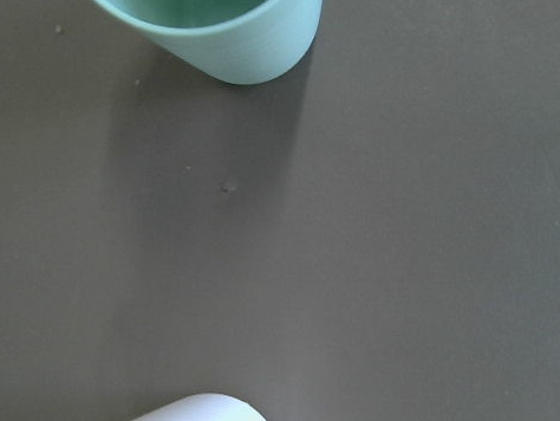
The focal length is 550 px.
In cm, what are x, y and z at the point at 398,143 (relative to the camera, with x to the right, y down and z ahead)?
(4.7, -2.6, 21.5)

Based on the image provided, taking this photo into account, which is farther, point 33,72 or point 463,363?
point 33,72

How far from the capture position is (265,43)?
171mm

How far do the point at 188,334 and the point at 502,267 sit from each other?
12.6 cm

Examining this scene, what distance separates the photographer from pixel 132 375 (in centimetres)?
22.2

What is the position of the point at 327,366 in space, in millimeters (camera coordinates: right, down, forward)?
(19, 61, 213)

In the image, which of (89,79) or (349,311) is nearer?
(349,311)

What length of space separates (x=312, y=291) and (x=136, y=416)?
0.089m

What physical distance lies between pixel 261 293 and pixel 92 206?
0.262 feet

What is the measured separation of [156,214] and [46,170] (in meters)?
0.052

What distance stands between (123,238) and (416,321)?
0.123m

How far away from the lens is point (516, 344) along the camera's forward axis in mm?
204

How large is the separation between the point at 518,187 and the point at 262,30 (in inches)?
4.54

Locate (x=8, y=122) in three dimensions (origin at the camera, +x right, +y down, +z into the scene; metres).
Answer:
(-0.116, -0.038, 0.237)

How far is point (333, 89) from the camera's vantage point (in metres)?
0.219

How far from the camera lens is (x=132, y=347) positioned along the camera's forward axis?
223 mm

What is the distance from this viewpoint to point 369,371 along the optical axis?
0.210m

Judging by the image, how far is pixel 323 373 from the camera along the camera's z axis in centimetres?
21.3

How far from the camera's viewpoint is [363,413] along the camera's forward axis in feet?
0.688

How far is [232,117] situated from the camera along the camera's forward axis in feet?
0.735
